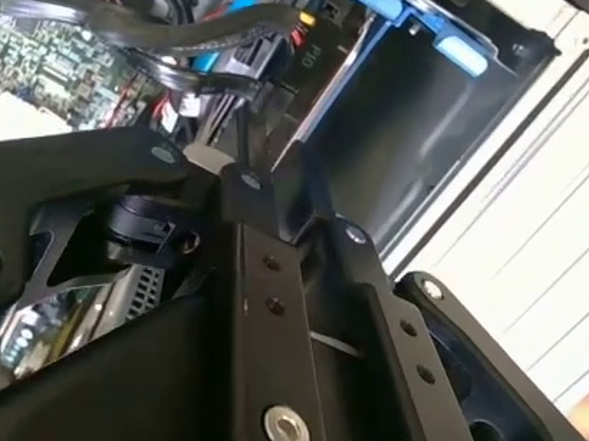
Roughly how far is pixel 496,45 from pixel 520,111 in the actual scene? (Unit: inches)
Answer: roughly 0.9 inches
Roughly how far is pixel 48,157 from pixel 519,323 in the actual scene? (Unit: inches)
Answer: roughly 15.5 inches
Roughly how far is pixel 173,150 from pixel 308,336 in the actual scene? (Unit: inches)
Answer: roughly 2.0 inches
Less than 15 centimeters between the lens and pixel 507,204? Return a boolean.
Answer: False
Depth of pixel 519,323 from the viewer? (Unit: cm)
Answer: Pixel 519,323 sits about 42.0 centimeters away.
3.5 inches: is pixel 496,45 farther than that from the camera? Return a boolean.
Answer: True
